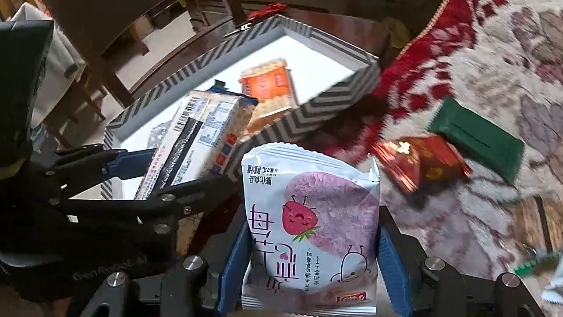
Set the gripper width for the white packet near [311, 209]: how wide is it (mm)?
~51 millimetres
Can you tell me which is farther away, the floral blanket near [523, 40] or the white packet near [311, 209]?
the floral blanket
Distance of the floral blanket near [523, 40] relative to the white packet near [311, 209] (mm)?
~408 millimetres
